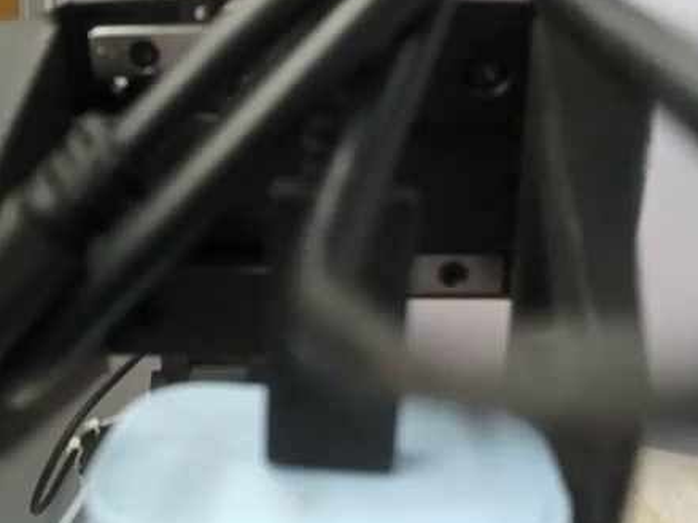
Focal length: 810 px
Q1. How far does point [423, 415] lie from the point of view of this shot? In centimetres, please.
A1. 8.0 centimetres

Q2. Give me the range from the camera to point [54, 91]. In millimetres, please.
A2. 120 millimetres

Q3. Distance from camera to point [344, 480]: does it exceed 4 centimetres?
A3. yes

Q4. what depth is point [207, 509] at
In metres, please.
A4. 0.065 metres

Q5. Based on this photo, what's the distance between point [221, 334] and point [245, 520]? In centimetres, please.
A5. 9.0 centimetres

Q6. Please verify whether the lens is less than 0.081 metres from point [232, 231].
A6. no

